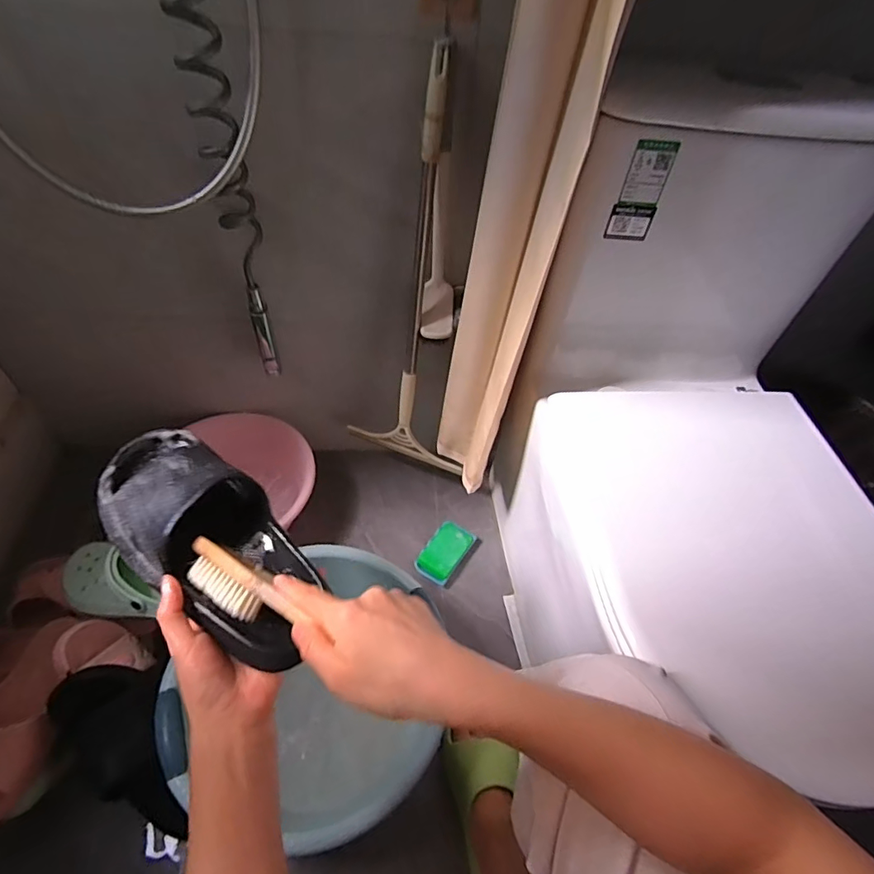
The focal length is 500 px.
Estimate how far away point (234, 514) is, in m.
0.399
